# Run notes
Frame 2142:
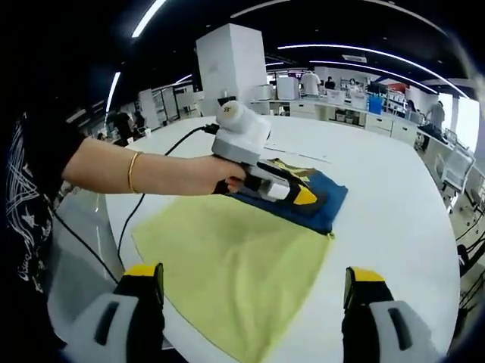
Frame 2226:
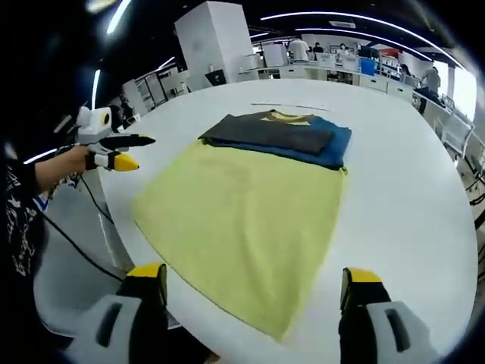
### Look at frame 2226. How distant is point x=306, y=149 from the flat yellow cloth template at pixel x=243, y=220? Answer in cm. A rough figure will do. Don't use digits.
seventeen centimetres

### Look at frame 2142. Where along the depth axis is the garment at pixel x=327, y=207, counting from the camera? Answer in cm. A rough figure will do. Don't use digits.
twenty-nine centimetres

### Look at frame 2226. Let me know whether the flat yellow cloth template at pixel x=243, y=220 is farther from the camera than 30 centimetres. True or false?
false

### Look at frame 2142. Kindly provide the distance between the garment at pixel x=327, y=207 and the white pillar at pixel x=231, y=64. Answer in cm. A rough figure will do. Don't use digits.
three hundred nine centimetres

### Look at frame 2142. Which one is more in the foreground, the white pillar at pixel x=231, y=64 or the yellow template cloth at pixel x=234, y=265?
the yellow template cloth

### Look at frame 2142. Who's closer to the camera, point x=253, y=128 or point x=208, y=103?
point x=253, y=128

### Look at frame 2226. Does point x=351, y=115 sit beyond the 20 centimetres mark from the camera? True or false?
true

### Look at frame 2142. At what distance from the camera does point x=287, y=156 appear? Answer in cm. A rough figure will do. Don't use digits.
fifty centimetres

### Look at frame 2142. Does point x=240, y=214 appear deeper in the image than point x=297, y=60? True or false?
false

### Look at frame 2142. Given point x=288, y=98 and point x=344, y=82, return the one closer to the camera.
point x=288, y=98

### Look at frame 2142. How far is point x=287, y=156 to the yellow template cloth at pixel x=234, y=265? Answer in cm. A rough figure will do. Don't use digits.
thirty-nine centimetres

